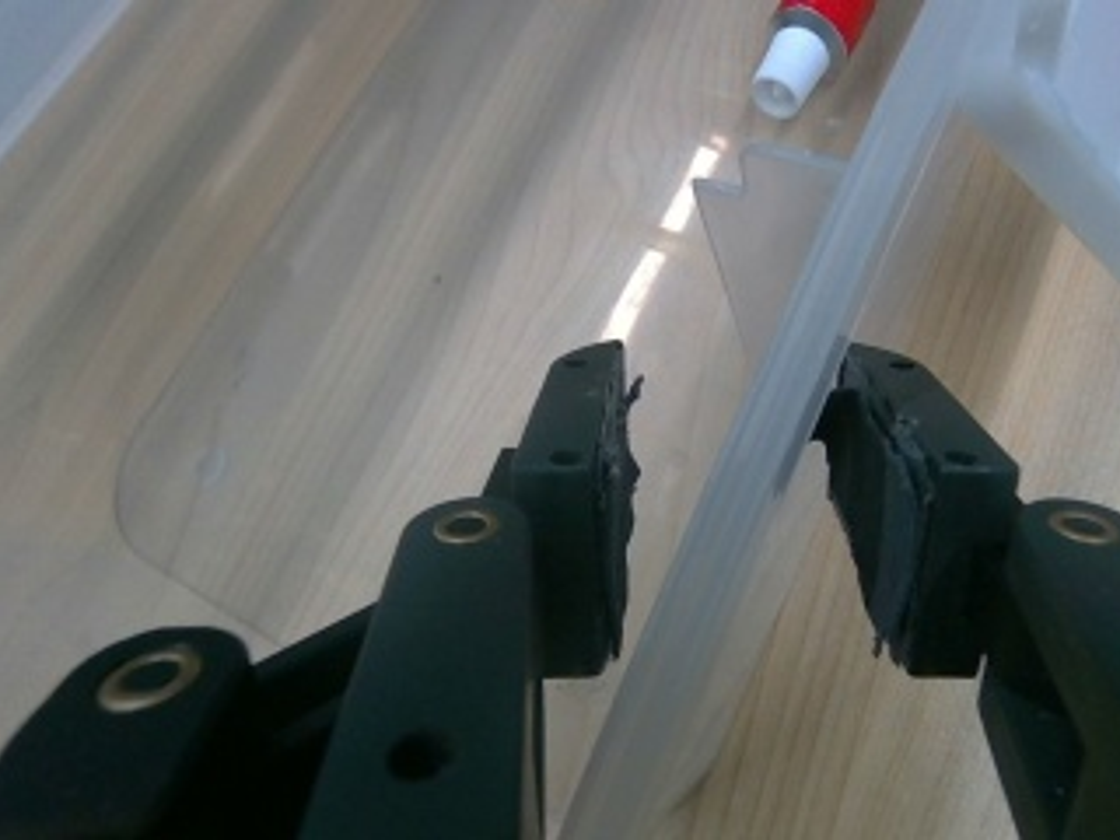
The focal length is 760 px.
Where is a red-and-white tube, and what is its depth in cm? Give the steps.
Pixel: (817, 57)
Endpoints: (773, 37), (838, 65)
Size in the image = sqrt((838 - 773)^2 + (65 - 37)^2) = 71 px
Real size: about 1.8 cm
Distance from the camera = focal length * real size / size in the image = 760 * 1.8 / 71 = 19.3 cm
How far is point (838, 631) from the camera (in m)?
0.15
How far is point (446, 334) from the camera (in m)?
0.19
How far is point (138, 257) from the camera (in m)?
0.23
